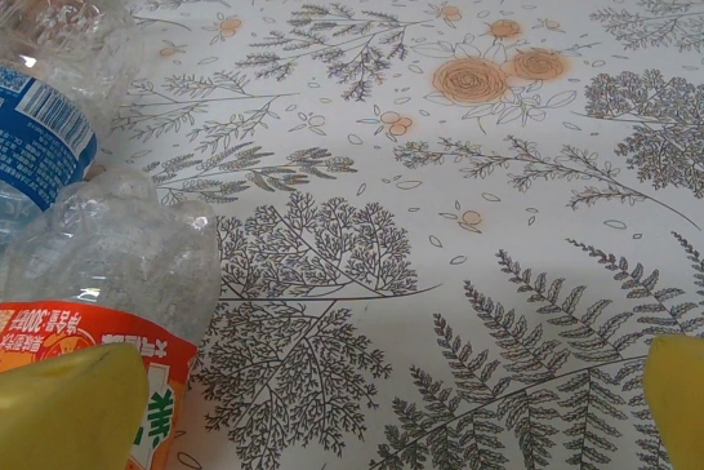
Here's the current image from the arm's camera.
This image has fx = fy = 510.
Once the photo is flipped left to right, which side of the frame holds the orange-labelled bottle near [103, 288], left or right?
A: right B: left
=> A
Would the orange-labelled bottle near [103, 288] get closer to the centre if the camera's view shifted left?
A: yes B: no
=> A
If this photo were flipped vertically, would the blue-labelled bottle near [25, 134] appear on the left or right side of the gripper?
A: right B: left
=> B
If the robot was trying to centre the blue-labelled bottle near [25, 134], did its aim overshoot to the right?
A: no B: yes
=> B
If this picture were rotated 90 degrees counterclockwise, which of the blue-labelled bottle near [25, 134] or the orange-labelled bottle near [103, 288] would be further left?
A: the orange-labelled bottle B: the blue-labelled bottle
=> B
